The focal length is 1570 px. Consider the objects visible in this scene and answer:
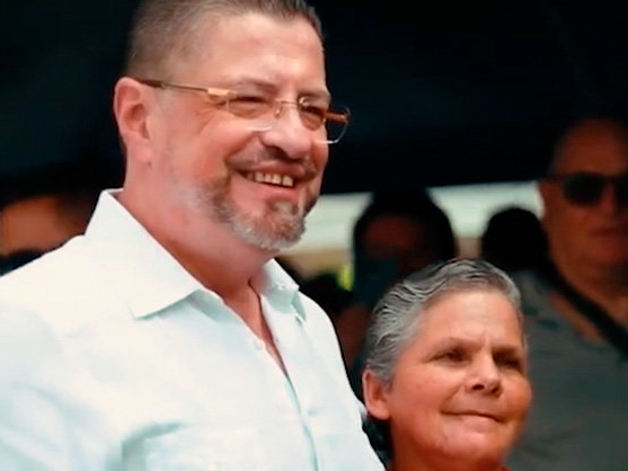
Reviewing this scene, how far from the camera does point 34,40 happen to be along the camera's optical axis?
2.61 m

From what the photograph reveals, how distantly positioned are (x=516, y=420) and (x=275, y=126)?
2.27 feet

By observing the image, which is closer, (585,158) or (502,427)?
(502,427)

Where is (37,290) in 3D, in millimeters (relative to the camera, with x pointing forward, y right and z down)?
(1525, -270, 53)

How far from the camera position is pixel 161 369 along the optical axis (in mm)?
1535

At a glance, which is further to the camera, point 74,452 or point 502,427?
point 502,427

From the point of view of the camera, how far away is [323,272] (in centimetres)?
253

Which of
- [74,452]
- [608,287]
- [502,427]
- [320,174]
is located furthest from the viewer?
[608,287]

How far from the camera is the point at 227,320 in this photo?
1.63 metres

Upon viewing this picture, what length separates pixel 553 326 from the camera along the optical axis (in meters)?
2.48

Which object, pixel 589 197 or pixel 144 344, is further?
pixel 589 197

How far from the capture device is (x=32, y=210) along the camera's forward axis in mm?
2505

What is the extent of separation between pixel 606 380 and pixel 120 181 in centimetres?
84

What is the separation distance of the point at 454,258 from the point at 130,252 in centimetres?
92

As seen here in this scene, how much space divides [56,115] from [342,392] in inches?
40.1

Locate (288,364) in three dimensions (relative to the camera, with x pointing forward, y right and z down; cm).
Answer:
(168, -3, 14)

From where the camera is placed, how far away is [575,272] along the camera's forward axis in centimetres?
251

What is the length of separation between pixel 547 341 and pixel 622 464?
223mm

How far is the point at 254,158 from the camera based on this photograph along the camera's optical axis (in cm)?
163

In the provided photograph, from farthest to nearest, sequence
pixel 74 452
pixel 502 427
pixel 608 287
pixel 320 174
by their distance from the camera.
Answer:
pixel 608 287 > pixel 502 427 > pixel 320 174 > pixel 74 452

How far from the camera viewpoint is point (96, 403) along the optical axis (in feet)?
4.80

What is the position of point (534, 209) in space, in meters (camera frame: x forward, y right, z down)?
(2.57, 0.36, -0.04)

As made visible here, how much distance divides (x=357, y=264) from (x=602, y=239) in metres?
0.39
